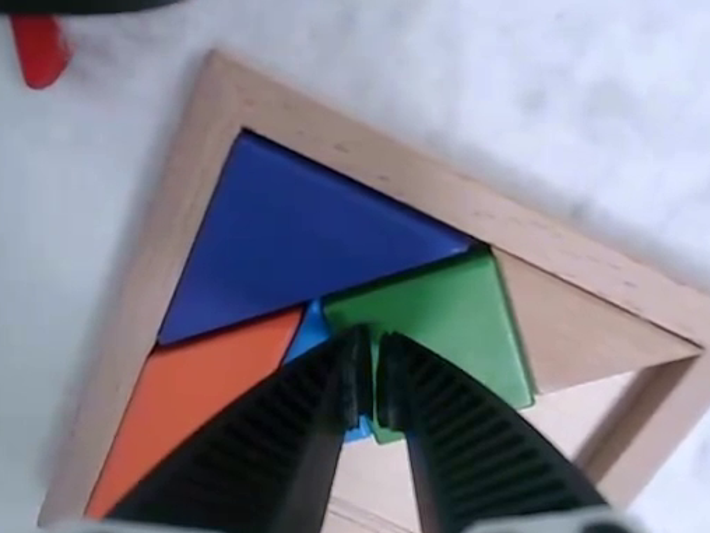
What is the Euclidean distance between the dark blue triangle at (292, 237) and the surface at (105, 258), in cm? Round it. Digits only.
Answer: 4
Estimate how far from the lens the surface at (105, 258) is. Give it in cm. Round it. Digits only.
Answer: 14
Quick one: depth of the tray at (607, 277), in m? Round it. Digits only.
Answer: 0.13
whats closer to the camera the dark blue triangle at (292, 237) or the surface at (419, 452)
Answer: surface at (419, 452)
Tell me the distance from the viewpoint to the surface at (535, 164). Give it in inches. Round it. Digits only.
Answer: 5
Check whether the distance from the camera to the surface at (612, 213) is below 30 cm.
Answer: Yes.
